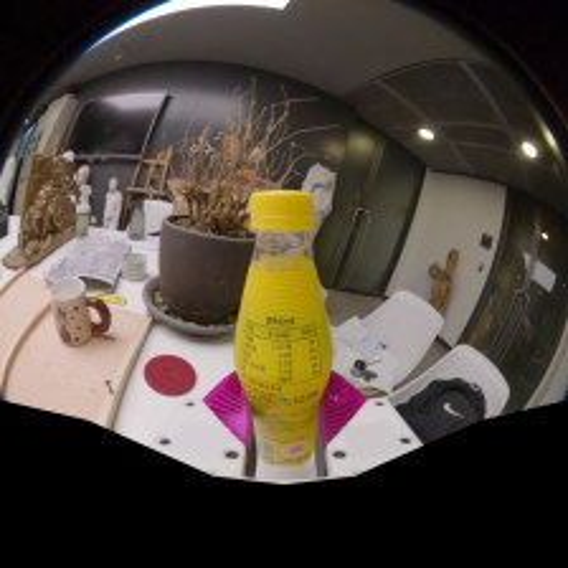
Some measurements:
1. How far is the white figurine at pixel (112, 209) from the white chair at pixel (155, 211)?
My estimate is 81 cm.
